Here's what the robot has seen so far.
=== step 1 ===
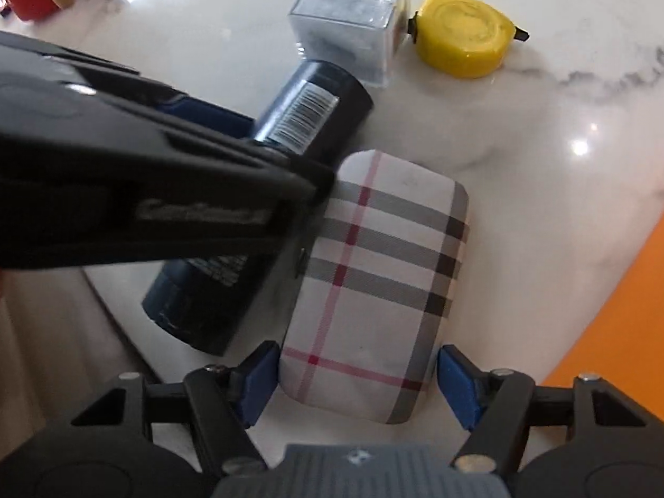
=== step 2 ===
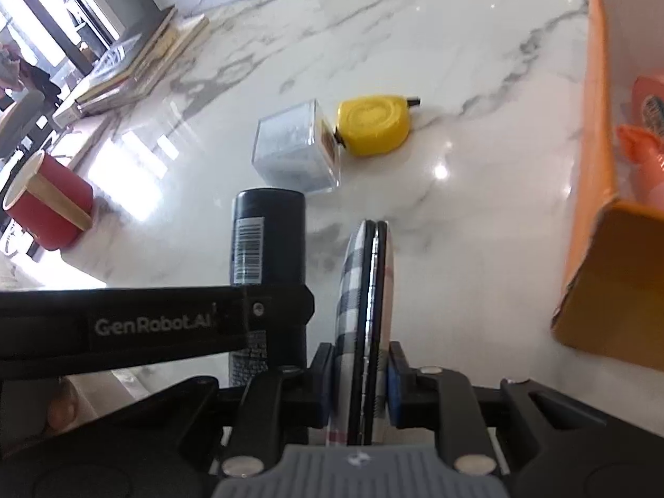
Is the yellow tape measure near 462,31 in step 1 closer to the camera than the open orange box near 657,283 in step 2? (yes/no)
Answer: no
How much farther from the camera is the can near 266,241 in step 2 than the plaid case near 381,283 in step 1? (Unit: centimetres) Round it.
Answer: 5 cm
